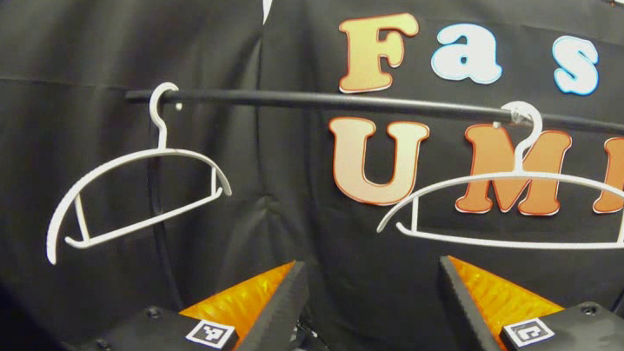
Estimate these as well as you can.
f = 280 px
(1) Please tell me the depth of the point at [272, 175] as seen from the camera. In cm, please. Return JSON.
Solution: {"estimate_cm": 99.2}
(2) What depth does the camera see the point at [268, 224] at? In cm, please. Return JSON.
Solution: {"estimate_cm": 101.2}
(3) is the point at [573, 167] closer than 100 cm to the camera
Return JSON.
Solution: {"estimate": true}
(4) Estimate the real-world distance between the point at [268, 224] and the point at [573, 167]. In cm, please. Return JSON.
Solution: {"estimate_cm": 105.7}
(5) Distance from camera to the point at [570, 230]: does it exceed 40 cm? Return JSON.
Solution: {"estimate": true}
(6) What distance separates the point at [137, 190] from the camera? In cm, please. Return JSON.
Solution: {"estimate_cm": 61.8}
